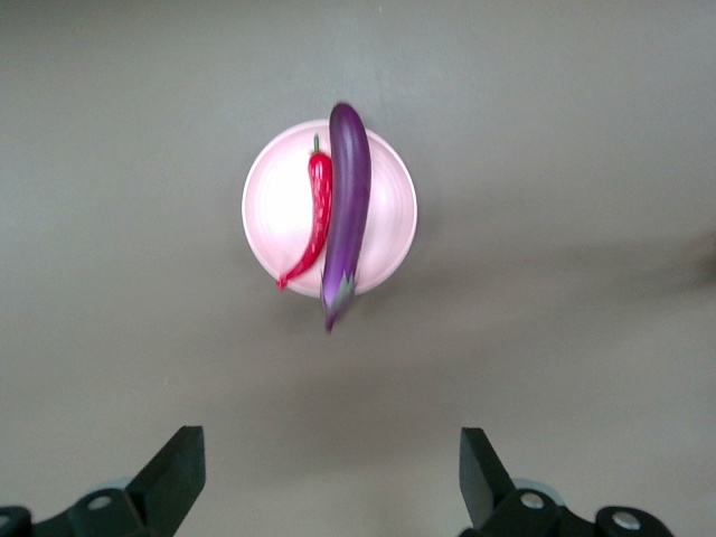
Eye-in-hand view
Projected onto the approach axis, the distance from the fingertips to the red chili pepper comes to 31.8 cm.
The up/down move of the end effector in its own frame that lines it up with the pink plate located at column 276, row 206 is 11.0 cm up.
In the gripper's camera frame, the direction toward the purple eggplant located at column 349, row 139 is up.
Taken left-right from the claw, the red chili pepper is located 3.6 cm to the left.
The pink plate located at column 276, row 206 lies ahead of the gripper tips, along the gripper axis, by 34.9 cm.
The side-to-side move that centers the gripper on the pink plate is 8.8 cm to the left.
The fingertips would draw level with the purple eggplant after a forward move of 27.5 cm.
